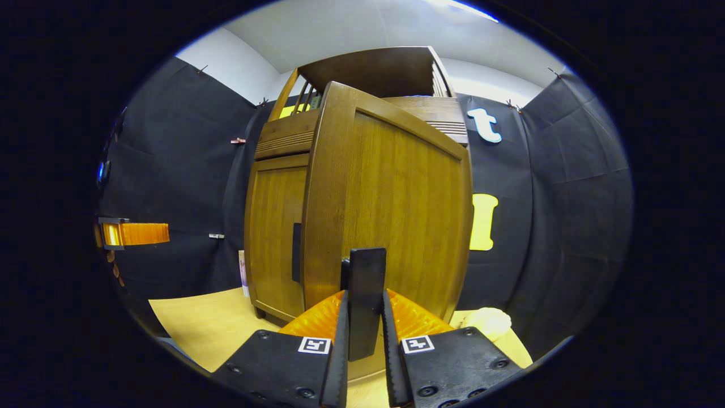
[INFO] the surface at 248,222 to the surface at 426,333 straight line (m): 0.505
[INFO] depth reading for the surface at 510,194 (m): 0.755
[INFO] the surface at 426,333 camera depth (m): 0.067
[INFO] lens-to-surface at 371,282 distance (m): 0.120
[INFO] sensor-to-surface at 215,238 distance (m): 0.808
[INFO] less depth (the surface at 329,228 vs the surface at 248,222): surface at 329,228
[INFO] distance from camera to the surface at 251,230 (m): 0.431
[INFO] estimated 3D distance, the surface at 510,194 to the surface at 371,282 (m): 1.029
